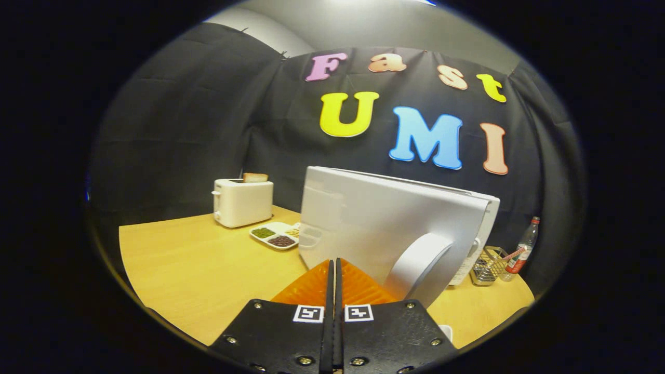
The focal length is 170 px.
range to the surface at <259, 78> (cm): 82.6
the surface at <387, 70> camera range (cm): 70.9
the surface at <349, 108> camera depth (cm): 78.9
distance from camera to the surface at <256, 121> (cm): 94.1
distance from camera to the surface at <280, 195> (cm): 90.8
